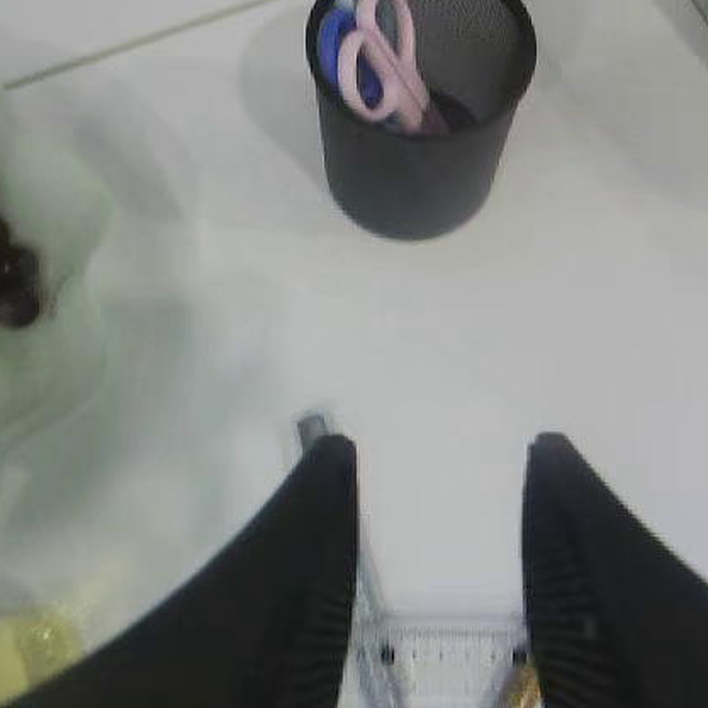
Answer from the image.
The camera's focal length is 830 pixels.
Measured along the approach axis, the fingertips are short of the ruler at 452,649 by 0.153 m.
Measured left/right from the fingertips, the ruler at 452,649 sits 0.006 m right.
